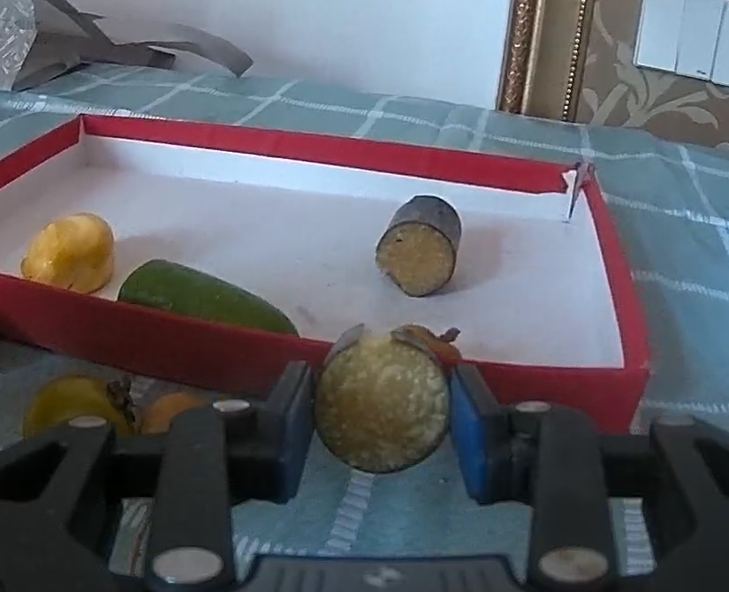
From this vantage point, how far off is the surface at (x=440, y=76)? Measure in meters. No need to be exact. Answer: Approximately 0.74 m
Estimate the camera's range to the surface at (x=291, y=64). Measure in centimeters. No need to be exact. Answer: Approximately 77 cm
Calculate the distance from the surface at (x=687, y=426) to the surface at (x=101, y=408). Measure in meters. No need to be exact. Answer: Approximately 0.16 m
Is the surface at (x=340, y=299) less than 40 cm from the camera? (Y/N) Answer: Y
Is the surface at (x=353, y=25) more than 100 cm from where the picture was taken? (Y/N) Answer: N
